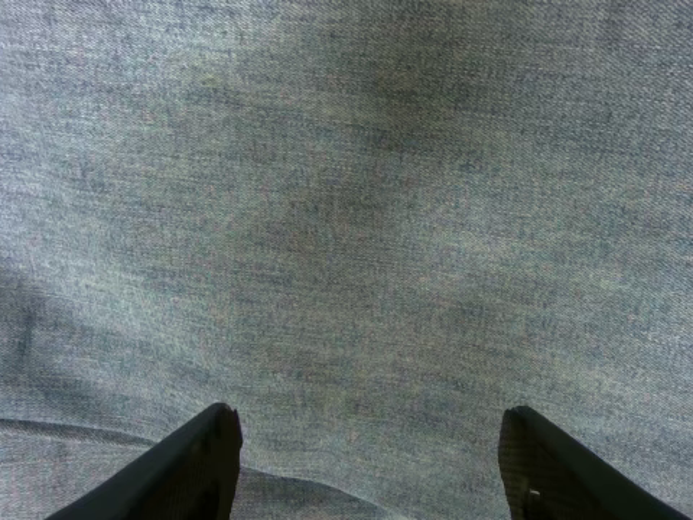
Say how far pixel (254, 161) is from pixel (20, 26). I need it in mm. A rough figure will do. Answer in JSON.

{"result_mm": 85}

How much distance lies between pixel (389, 292) and pixel (438, 227), point to point? I need it in mm. A rough figure will do. Answer in JSON.

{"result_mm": 28}

How much is the distance from pixel (259, 461) to pixel (136, 159)? I need it in mm. A rough figure will do. Answer in JSON.

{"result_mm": 126}

Which one's nearer, pixel (136, 159) or pixel (259, 461)? Answer in JSON.

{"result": "pixel (136, 159)"}

I'd like the distance from the camera to pixel (389, 292). I need it in mm. A rough figure will do. Answer in JSON.

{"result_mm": 162}

